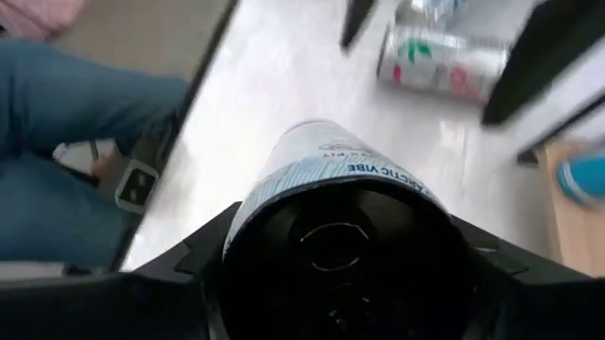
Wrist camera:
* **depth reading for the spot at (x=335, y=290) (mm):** 82
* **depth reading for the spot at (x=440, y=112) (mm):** 331
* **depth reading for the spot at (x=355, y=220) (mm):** 80
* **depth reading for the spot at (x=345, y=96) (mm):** 353
